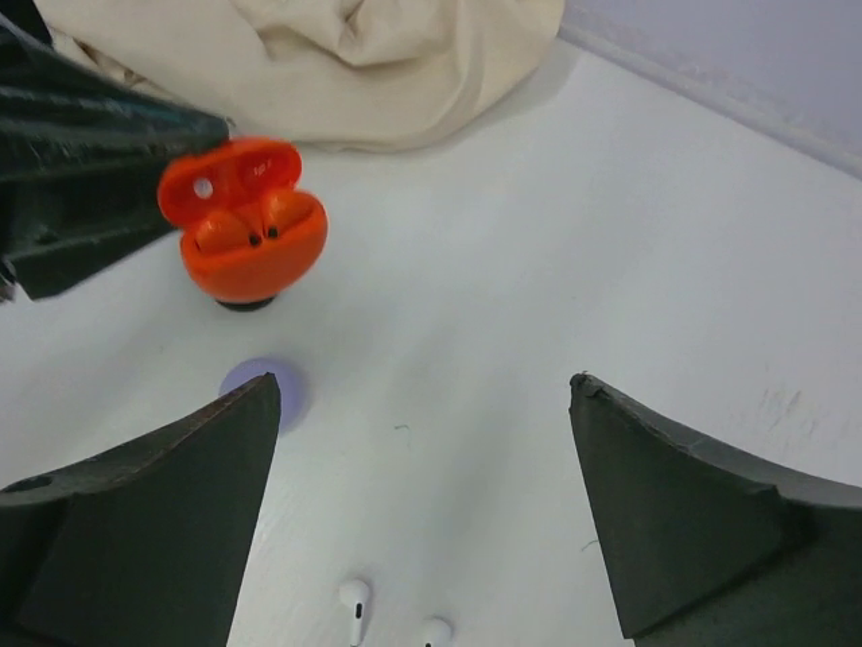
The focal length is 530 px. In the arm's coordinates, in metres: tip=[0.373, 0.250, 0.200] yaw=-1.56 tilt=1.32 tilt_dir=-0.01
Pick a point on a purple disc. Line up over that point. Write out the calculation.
Purple disc: at (291, 384)
Spot straight below the gripper: (400, 481)
Error right in the picture ≈ -0.069 m
Error up in the picture ≈ 0.055 m
Picture right, in the arm's axes = (cos(yaw), sin(yaw)) = (cos(-1.56), sin(-1.56)) = (0.011, -1.000)
Picture up, in the arm's axes = (-sin(yaw), cos(yaw)) = (1.000, 0.011)
Move = error right * picture right + error up * picture up = -0.069 * (0.011, -1.000) + 0.055 * (1.000, 0.011) = (0.054, 0.070) m
New position = tip + move = (0.373, 0.250) + (0.054, 0.070) = (0.427, 0.320) m
Length of the move = sqrt(0.054^2 + 0.070^2) = 0.088 m
Lined up before moving (within 0.02 m)? 0.088 >= 0.02, so no
